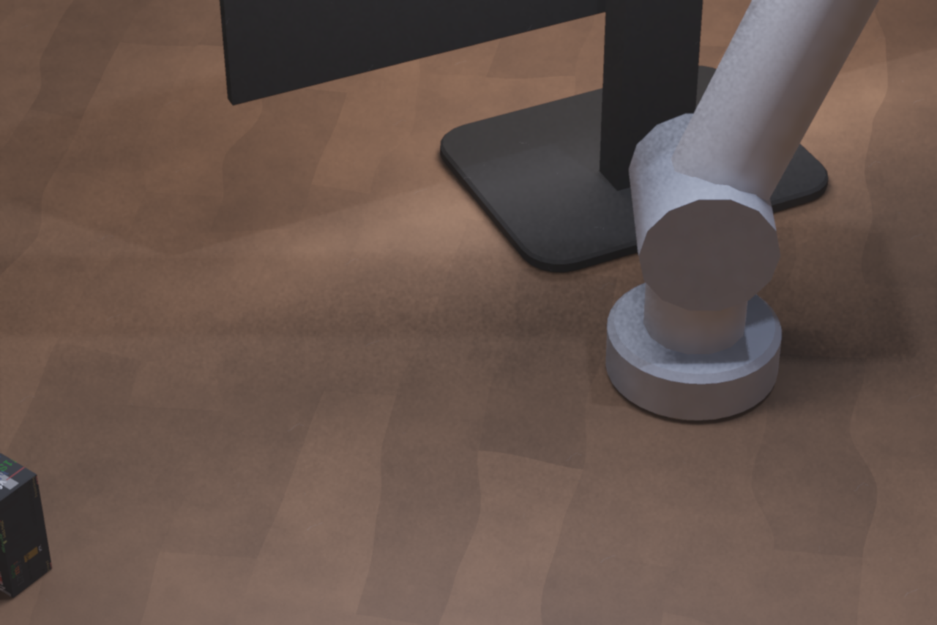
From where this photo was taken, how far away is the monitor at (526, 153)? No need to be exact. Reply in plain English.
Approximately 5 feet.
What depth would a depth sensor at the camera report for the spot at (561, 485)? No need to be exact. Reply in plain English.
Maybe 4 feet.
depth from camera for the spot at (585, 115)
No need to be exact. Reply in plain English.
I'd say 5 feet.
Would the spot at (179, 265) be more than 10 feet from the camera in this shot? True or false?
false
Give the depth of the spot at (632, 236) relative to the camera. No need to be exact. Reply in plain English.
About 5 feet from the camera.
